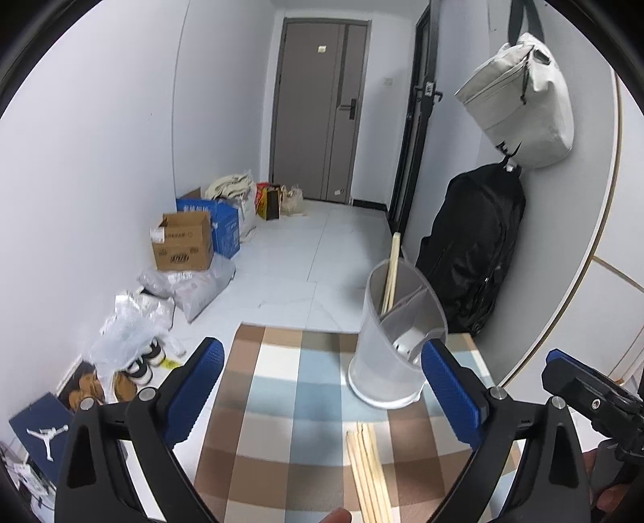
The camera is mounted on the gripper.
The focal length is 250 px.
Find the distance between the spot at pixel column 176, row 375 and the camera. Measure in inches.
2.9
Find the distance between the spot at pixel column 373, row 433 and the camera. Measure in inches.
10.5
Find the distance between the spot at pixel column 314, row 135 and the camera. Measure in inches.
84.4
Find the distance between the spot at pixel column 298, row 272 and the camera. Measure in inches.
52.4
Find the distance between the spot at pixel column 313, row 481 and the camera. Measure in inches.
8.1
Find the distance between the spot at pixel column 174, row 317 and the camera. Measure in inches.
36.6
